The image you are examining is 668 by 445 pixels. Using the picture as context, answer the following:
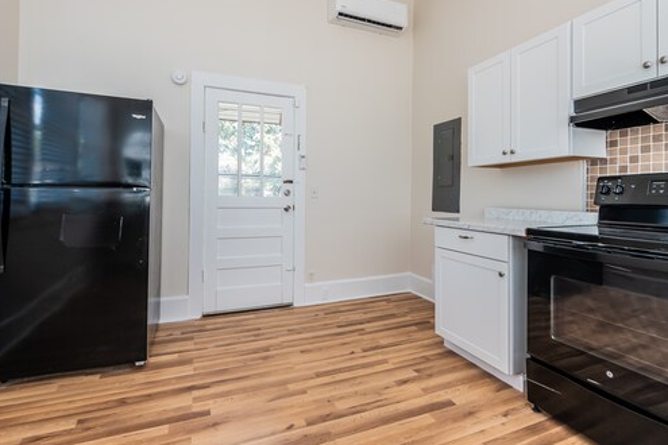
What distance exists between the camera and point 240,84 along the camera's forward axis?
3.11 metres

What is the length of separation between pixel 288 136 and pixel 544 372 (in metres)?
2.64

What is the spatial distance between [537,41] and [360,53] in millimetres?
1907

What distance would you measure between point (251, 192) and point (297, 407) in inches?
76.6

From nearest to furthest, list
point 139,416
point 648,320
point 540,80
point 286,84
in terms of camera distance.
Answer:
1. point 648,320
2. point 139,416
3. point 540,80
4. point 286,84

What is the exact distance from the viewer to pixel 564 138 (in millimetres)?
1989

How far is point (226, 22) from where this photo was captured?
3.06 m

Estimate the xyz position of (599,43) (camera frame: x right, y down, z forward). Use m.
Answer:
(1.36, -0.92, 1.77)

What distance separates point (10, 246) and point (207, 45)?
212 cm

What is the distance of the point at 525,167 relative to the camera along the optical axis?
102 inches

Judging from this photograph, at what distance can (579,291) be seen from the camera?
1608 mm

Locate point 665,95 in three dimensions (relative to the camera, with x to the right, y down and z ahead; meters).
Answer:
(1.41, -0.54, 1.48)

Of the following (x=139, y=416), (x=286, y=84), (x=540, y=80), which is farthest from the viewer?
(x=286, y=84)

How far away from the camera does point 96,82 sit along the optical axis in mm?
2691

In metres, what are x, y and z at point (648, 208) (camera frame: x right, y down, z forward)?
(1.50, -0.07, 1.70)

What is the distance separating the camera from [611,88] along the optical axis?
68.0 inches

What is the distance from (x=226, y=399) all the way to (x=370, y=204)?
7.77 ft

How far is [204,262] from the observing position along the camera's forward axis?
3097 millimetres

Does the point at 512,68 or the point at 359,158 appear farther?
the point at 359,158

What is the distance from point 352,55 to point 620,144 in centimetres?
248

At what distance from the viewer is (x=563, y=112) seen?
1.97m

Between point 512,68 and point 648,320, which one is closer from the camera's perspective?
point 648,320

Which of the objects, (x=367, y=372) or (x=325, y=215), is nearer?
(x=367, y=372)
